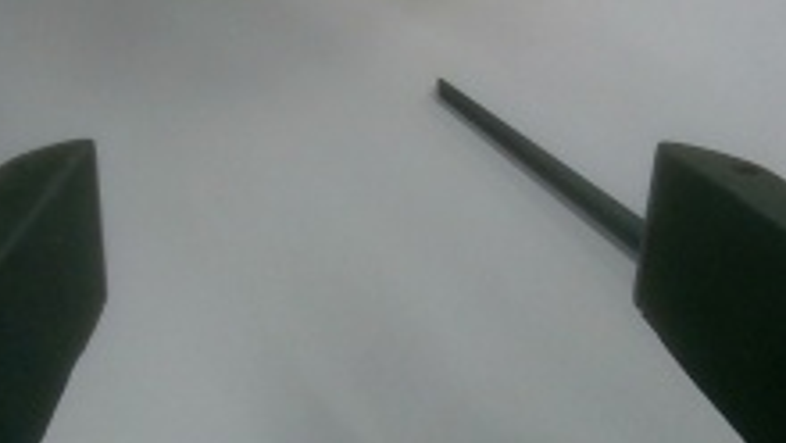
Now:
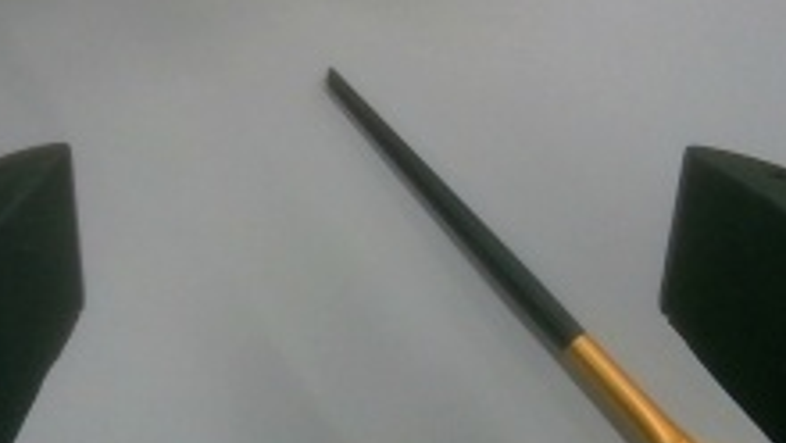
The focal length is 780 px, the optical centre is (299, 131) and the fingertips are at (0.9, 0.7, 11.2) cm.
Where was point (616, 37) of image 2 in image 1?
[714, 23]
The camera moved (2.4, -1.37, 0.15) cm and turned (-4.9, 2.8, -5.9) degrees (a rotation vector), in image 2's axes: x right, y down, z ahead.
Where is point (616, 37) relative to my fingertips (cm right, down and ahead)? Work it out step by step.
In image 1: (714, 23)
Lens distortion: small
With the camera's turn undone = (714, 23) rotated by (4.9, -2.8, 5.9) degrees = (683, -1)
Shift in x = 683 - 616 = 67 px
Pixels from centre = 683 - 299 = 384 px
Depth = (focal length * move right - pixels from centre * move ahead) / shift = (780 * 2.4 - 384 * 0.15) / 67 = (1872 - 57.6) / 67 = 1814.4 / 67 = 27.1 cm
Right of the camera = (x - centre x) * depth / focal length = (616 - 299) * 27.1 / 780 = 11.0 cm
Down from the camera = (y - centre y) * depth / focal length = (37 - 131) * 27.1 / 780 = -3.3 cm
From the fingertips = (right, down, depth) - fingertips = (11.0, -3.3, 27.1) - (0.9, 0.7, 11.2) = (10.1, -4.0, 15.9) cm
Between the fingers? no
